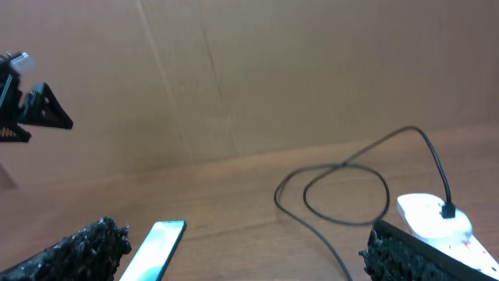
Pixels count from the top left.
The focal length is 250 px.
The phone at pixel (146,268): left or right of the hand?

Left.

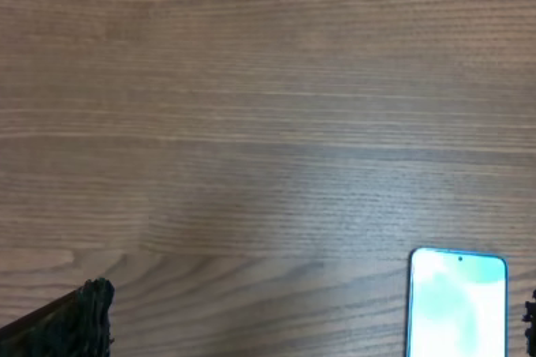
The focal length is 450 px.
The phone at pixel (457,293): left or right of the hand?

Right.

